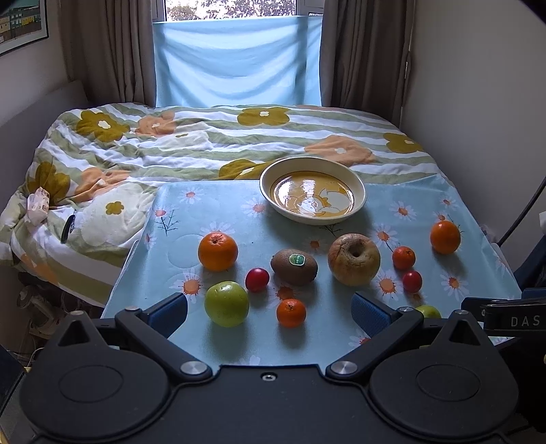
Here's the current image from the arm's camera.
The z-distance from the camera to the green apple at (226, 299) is 279 mm.
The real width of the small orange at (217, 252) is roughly 56 mm.
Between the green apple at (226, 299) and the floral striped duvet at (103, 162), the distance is 1018 mm.
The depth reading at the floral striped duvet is 918 mm.
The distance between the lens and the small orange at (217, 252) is 338 mm.
